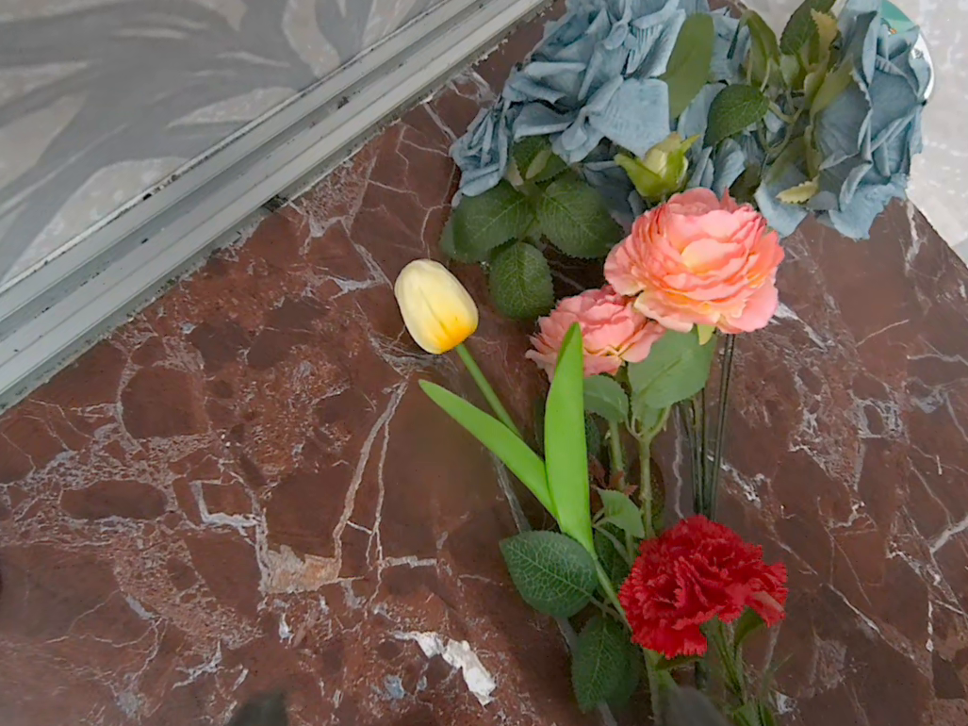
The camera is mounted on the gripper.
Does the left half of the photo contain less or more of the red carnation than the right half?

less

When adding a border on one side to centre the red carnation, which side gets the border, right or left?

right

